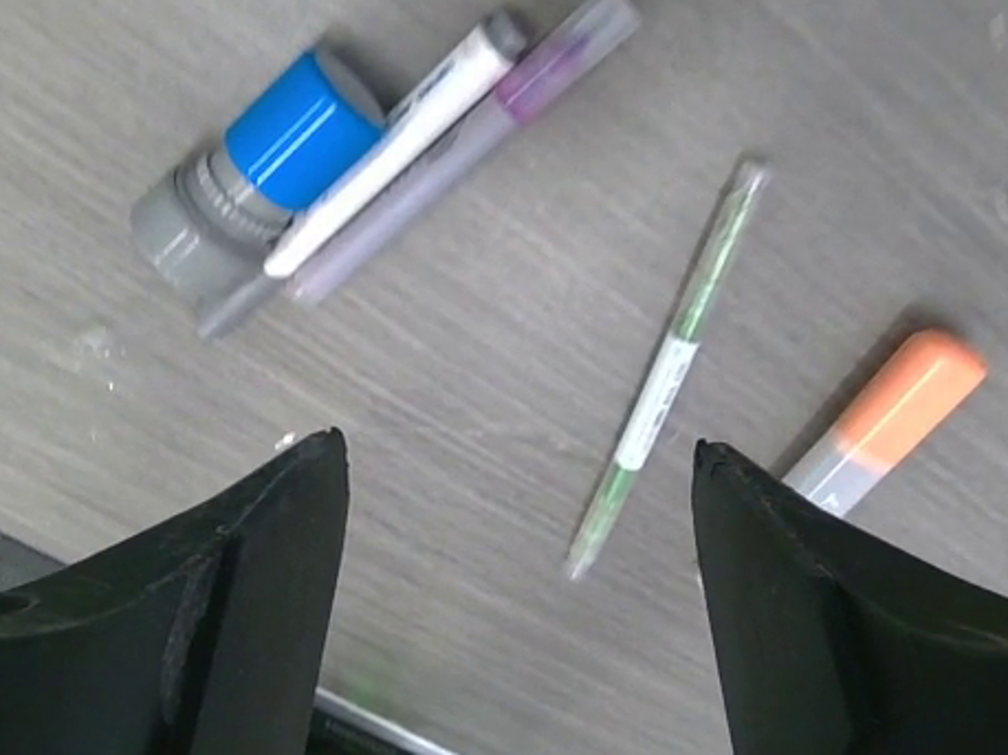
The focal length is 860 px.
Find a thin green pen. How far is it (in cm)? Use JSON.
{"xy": [747, 181], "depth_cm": 23.0}
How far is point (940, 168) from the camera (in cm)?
23.2
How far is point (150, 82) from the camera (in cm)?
21.8
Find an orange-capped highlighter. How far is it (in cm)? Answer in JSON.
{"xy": [934, 373], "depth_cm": 24.5}
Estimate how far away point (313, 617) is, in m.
0.12
